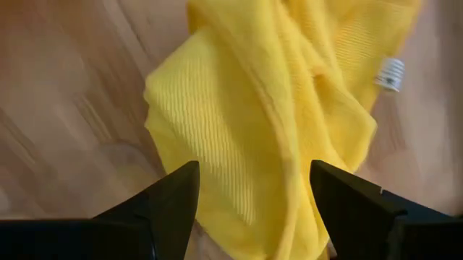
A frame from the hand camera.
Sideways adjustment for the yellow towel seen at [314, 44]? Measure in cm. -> 3.9 centimetres to the right
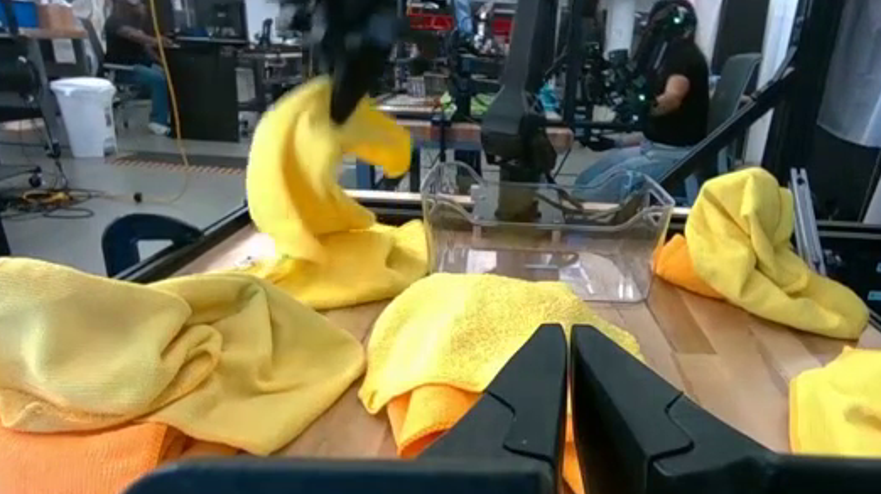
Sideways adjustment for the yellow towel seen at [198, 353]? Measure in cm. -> 20.9 centimetres to the left
